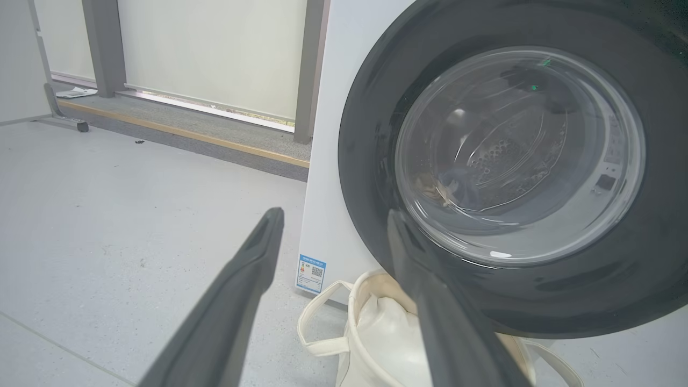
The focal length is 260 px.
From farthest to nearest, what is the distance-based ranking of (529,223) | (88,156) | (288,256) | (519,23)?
(88,156) → (288,256) → (529,223) → (519,23)

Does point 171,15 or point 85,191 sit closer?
point 85,191

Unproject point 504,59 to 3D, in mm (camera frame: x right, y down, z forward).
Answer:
(242, -190, 387)

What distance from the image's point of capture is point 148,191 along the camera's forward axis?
3.495 ft

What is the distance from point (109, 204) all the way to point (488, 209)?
1.218 m

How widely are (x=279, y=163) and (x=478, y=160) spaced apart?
1040mm

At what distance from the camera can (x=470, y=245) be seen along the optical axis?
0.531 meters

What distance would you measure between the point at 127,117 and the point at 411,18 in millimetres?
1723

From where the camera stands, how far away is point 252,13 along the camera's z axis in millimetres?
1377

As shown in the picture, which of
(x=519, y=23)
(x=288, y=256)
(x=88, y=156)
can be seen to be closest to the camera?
(x=519, y=23)

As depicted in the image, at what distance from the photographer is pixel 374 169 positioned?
1.587ft

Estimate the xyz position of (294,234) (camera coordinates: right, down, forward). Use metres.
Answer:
(-0.171, 0.168, 0.939)

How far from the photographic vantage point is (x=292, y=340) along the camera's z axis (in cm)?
59.5

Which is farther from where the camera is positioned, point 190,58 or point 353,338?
point 190,58

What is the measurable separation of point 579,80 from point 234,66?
1.616 m

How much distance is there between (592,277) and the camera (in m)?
0.432

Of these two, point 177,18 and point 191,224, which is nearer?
point 191,224

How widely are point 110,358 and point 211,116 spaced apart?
1.443 meters

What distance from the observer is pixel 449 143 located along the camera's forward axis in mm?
491

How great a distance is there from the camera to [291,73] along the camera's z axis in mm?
1452

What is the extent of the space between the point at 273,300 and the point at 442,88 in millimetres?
626

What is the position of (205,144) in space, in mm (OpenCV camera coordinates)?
(-757, -231, 1448)

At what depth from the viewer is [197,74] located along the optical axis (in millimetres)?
1621
